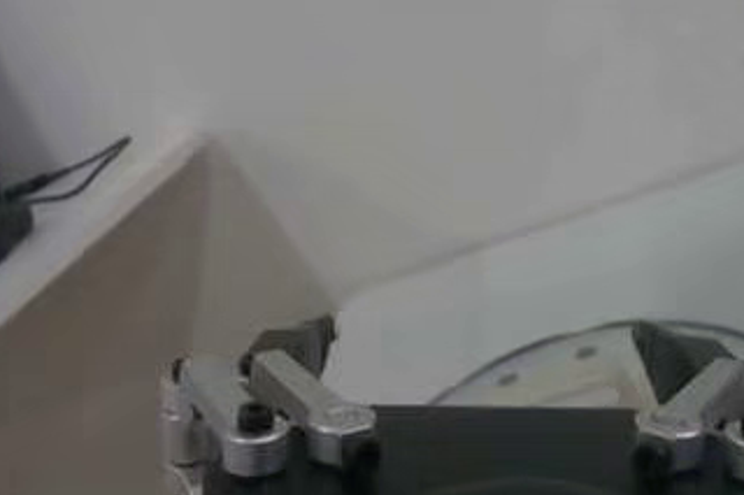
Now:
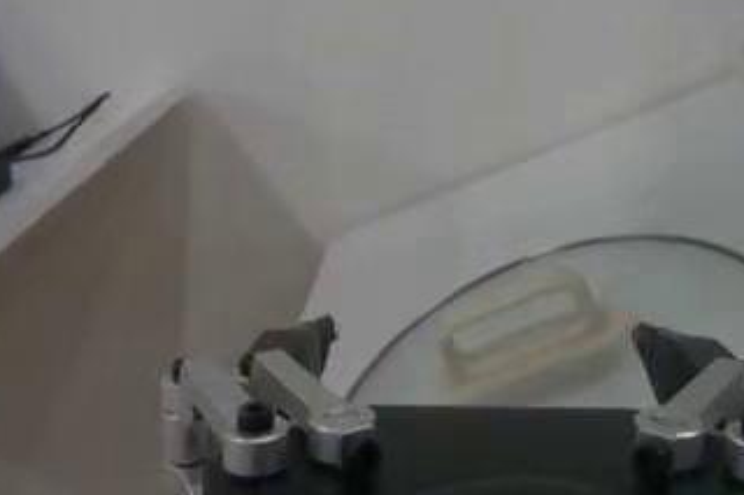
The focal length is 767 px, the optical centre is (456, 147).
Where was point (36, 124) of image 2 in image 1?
[53, 162]
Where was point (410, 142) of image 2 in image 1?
[434, 202]
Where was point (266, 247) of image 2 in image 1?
[279, 300]
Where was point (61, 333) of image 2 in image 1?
[61, 376]
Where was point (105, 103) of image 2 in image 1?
[127, 148]
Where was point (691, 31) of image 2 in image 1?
[726, 106]
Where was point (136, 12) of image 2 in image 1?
[165, 56]
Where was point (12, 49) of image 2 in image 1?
[36, 86]
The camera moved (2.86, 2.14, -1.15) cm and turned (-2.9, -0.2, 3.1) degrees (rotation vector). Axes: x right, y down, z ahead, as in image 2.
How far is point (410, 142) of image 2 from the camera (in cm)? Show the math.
Same point in image 1: (434, 202)
Lens distortion: small
Corrected for the turn = (434, 202) rotated by (2.9, 0.2, -3.1) degrees = (439, 164)
Disparity in x = 439 - 410 = 29 px
Pixels from centre = 439 - 456 = -17 px
Depth = (focal length * move right - pixels from centre * move ahead) / disparity = (767 * 2.86 - (-17) * (-1.15)) / 29 = (2193.62 - 19.55) / 29 = 2174.07 / 29 = 75.0 cm
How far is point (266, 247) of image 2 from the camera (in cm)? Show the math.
Same point in image 1: (279, 300)
Lens distortion: small
Corrected for the turn = (279, 300) rotated by (2.9, 0.2, -3.1) degrees = (291, 269)
Disparity in x = 291 - 266 = 25 px
Pixels from centre = 291 - 456 = -165 px
Depth = (focal length * move right - pixels from centre * move ahead) / disparity = (767 * 2.86 - (-165) * (-1.15)) / 25 = (2193.62 - 189.75) / 25 = 2003.87 / 25 = 80.2 cm
